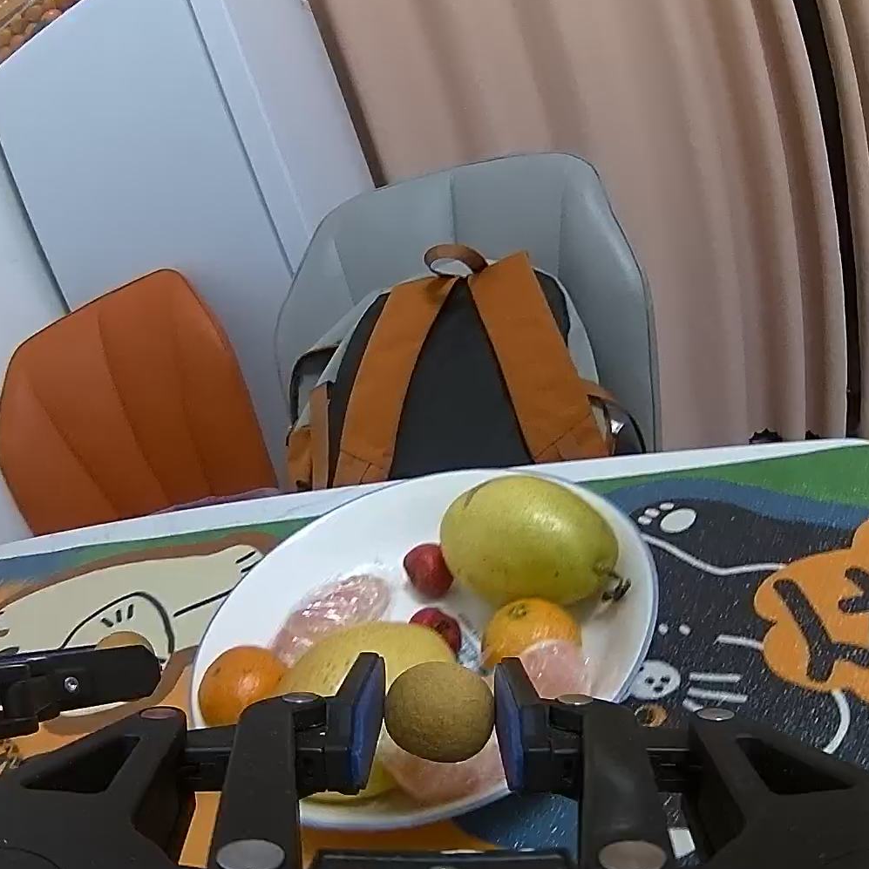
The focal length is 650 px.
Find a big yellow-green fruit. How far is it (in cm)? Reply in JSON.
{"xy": [519, 538], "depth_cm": 25.3}
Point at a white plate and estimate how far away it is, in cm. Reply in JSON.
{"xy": [369, 533], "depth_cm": 34.1}
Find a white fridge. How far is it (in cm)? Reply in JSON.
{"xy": [174, 125], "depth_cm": 83.2}
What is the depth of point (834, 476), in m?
0.309
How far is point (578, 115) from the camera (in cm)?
110.7
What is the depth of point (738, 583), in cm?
27.4
